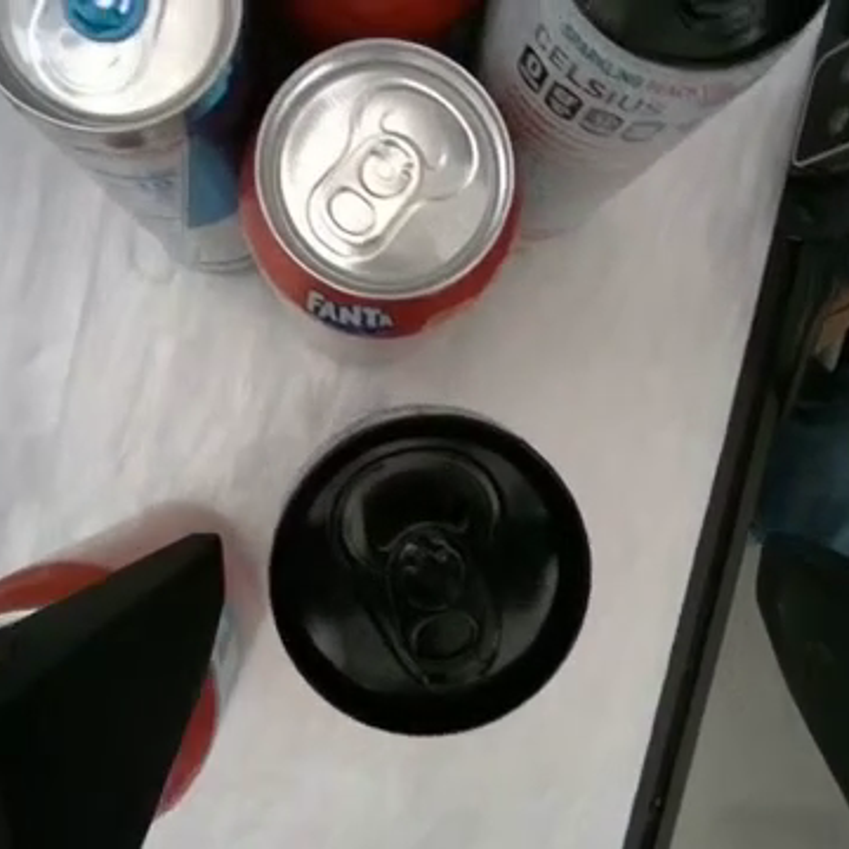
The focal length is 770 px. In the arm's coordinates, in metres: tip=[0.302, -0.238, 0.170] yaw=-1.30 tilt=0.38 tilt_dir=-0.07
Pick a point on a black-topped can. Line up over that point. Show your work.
Black-topped can: pixel (432, 562)
Going straight down, the gripper lands at: (467, 552)
Error right in the image ≈ -0.006 m
Error up in the image ≈ -0.002 m
Image right, in the arm's axes = (cos(yaw), sin(yaw)) = (cos(-1.30), sin(-1.30)) = (0.267, -0.964)
Image up, in the arm's axes = (-sin(yaw), cos(yaw)) = (0.964, 0.267)
Move = error right × image right + error up × image up = -0.006 × (0.267, -0.964) + (-0.002) × (0.964, 0.267) = (-0.004, 0.005) m
New position = tip + move = (0.302, -0.238) + (-0.004, 0.005) = (0.298, -0.233) m
Length of the move = √((-0.004)² + 0.005²) = 0.006 m
Lined up already (within 0.02 m)? 0.006 < 0.02, so yes
